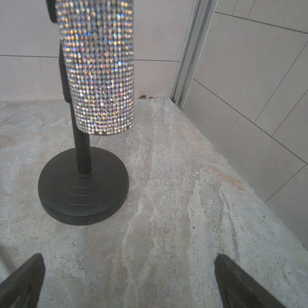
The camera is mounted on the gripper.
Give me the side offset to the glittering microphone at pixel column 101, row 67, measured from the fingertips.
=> Left by 0.6 inches
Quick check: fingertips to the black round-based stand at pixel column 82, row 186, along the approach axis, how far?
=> 4.2 inches
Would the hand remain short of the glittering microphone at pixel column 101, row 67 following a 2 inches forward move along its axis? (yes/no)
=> No
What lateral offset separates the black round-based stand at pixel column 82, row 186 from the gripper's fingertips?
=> Left by 2.2 inches
